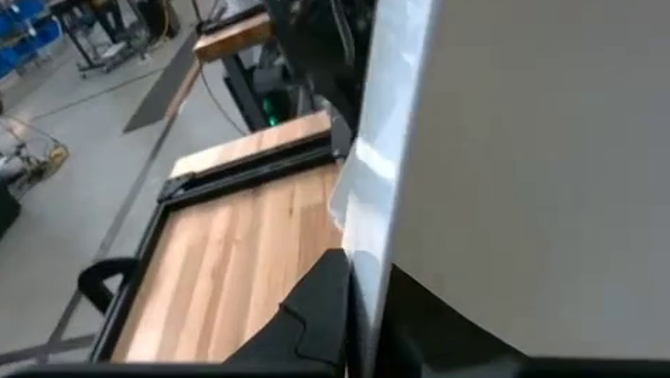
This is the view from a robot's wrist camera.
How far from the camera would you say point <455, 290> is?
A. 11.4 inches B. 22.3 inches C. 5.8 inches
C
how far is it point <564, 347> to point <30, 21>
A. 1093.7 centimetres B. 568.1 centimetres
B
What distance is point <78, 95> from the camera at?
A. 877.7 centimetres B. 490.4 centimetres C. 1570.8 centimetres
B
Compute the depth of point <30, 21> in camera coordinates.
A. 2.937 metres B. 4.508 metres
B
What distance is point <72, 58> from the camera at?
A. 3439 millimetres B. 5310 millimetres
B
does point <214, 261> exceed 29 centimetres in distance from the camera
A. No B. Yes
B
